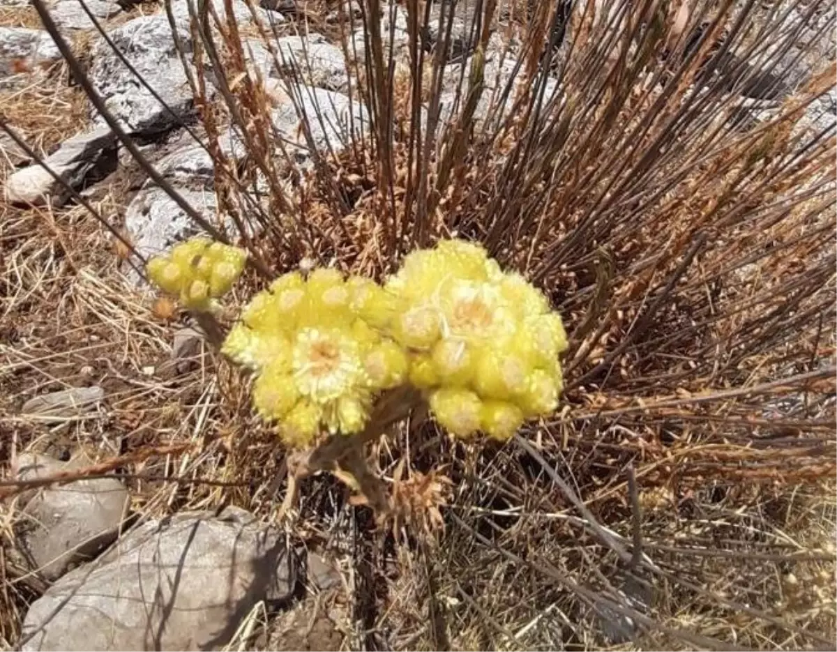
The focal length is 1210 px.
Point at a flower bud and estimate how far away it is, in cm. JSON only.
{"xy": [273, 394], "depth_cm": 21.8}
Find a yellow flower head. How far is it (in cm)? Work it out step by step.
Pixel: (477, 339)
Endpoints: (418, 252), (527, 416)
Size in pixels = √((527 - 418)² + (416 - 252)²) = 197 px
Physical size ≈ 3.5 cm
Depth = focal length · physical size / size in pixels = 1210 · 3.5 / 197 = 21.5 cm
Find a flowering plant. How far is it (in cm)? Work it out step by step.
Pixel: (381, 345)
Endpoints: (151, 278), (559, 365)
Size in pixels = √((559 - 151)² + (365 - 278)²) = 417 px
Physical size ≈ 7.6 cm
Depth = focal length · physical size / size in pixels = 1210 · 7.6 / 417 = 22.1 cm
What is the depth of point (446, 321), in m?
0.215
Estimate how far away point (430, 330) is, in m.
0.212
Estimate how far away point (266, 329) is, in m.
0.228
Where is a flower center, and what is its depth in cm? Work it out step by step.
Pixel: (326, 364)
Endpoints: (314, 328), (335, 398)
Size in pixels = √((335 - 314)² + (398 - 328)²) = 73 px
Physical size ≈ 1.3 cm
Depth = focal length · physical size / size in pixels = 1210 · 1.3 / 73 = 21.5 cm
